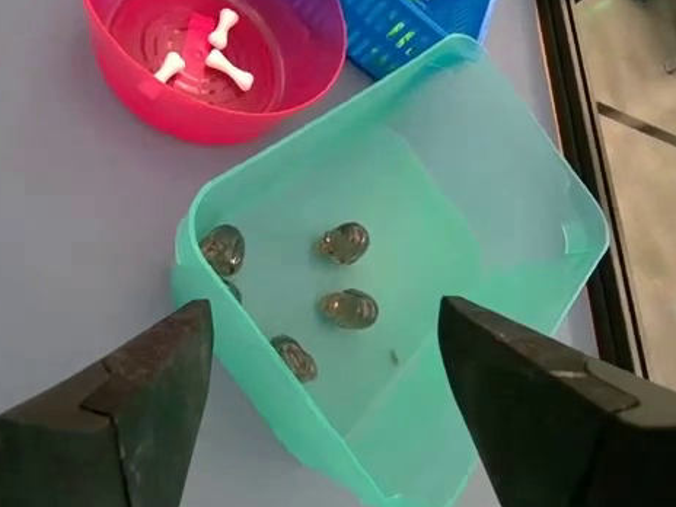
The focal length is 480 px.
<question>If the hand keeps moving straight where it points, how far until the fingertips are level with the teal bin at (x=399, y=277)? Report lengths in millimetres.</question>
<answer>134 millimetres in the pointing direction.</answer>
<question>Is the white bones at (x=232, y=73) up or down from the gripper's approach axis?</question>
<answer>It's up.</answer>
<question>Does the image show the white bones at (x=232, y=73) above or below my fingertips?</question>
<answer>The white bones at (x=232, y=73) appears above the fingertips in the image.</answer>
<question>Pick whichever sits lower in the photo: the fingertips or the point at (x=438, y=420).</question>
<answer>The point at (x=438, y=420) is lower in the photo.</answer>
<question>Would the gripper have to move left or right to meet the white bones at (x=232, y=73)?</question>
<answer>Left, no doubt.</answer>
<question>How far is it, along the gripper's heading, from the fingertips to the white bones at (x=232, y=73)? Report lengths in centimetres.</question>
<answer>15.1 centimetres more.</answer>
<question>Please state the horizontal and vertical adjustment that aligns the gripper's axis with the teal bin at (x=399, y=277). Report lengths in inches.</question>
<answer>You'd move 2.1 inches to the right and 1.8 inches down.</answer>
